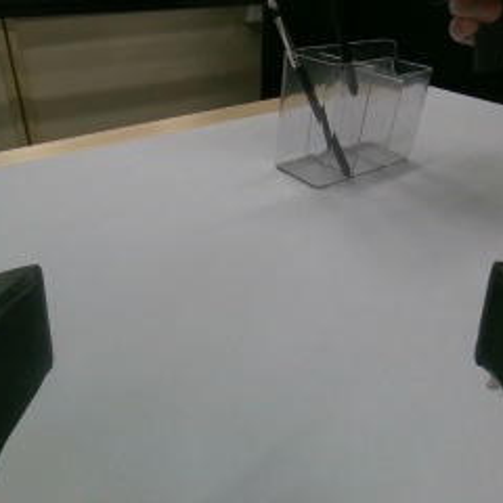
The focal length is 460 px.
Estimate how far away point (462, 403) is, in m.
0.20
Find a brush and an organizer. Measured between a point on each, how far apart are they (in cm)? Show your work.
Brush: at (313, 95), depth: about 35.3 cm
Organizer: at (355, 112), depth: about 35.9 cm
Difference in the image plane: about 3.6 cm
Depth difference = 35.9 - 35.3 = 0.6 cm
Distance = sqrt(difference in the image plane^2 + depth difference^2) = sqrt(3.6^2 + 0.6^2) = 3.6 cm
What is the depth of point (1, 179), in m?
0.39
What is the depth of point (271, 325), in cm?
24.4
